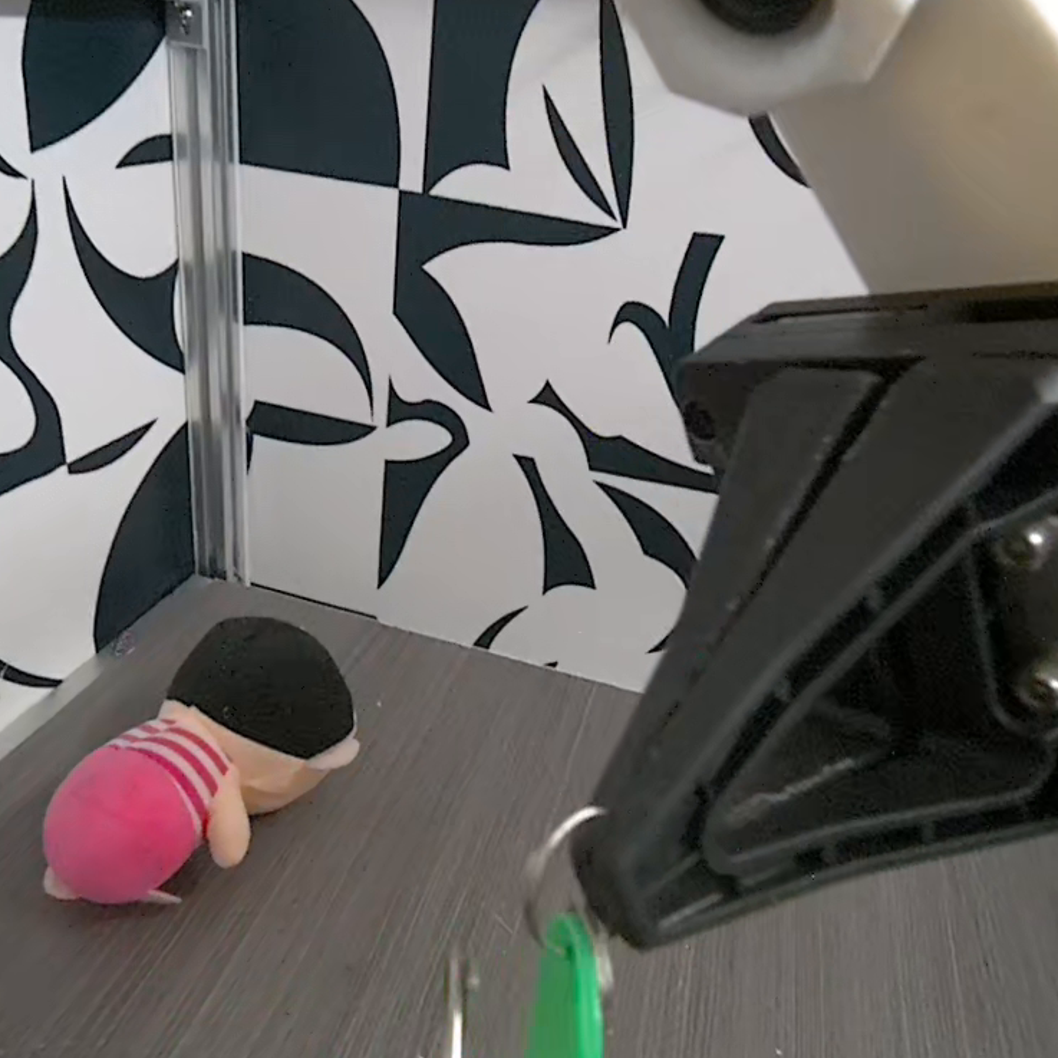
Does the pink doll come before or after the image centre in a left-to-right scan?
Answer: Before.
If a sideways scanning beam hits the green tag at pixel column 567, row 979 after the pink doll, is it travelling toward the right or left?
Answer: Right.
A laser rangefinder at the camera fires one pulse that strikes both the pink doll and the green tag at pixel column 567, row 979. Does the reflection off the pink doll come back later?
Answer: Yes.
If a point cloud filter discards everything nearer than a cutoff distance, which of the green tag at pixel column 567, row 979 or the pink doll could survive while the other is cut?
Answer: The pink doll.
